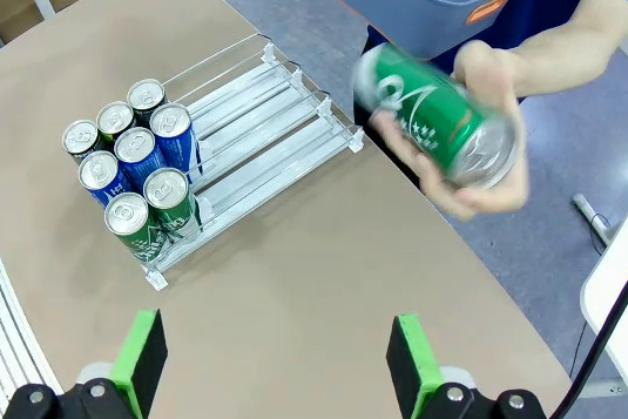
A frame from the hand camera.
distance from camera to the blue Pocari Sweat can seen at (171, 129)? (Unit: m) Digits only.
0.499
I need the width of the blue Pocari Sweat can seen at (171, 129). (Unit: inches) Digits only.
1.8
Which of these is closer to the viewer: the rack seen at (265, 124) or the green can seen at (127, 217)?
green can
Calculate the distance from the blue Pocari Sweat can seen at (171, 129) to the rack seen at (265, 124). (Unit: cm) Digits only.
20.0
